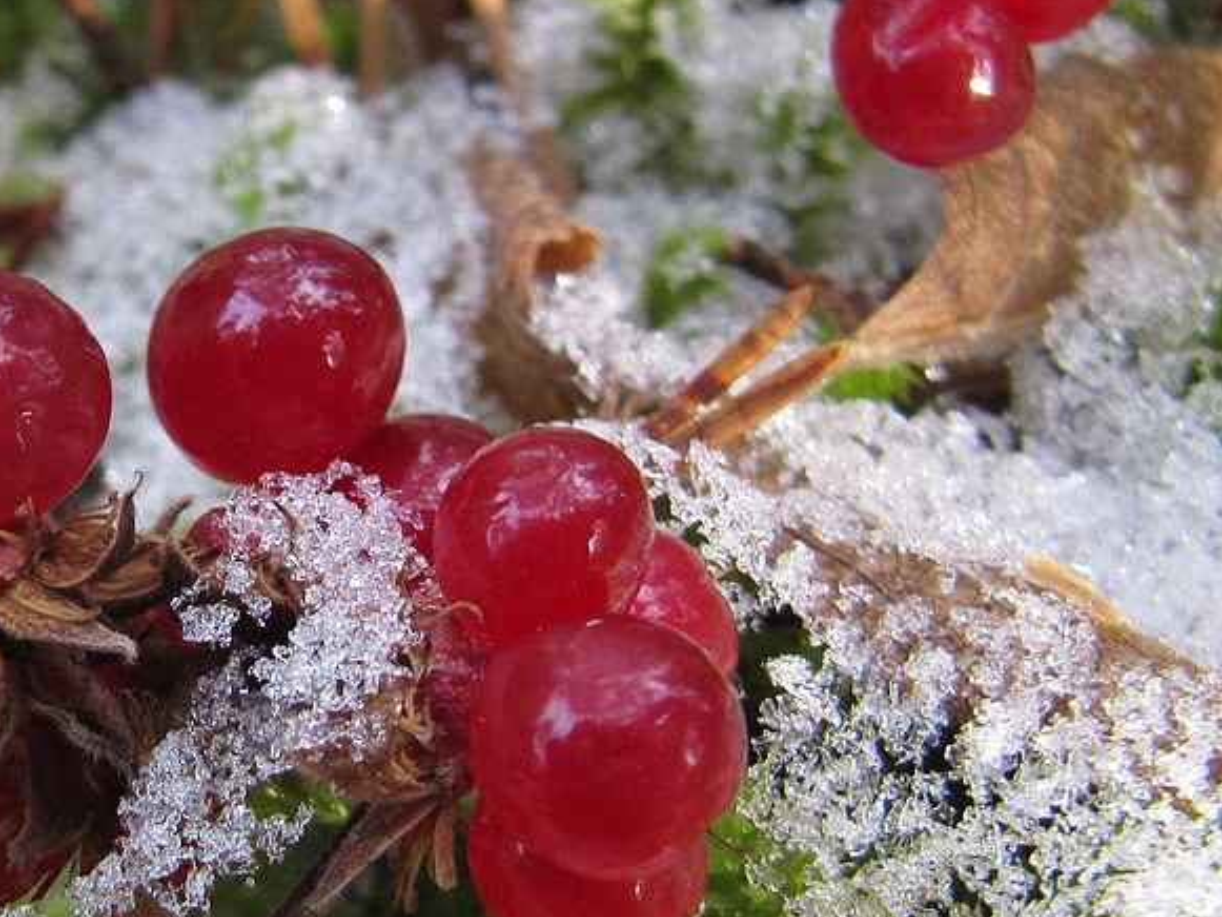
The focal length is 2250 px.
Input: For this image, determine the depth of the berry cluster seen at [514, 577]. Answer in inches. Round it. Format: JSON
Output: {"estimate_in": 3}
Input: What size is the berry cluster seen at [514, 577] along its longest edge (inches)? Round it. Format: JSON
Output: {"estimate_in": 1}
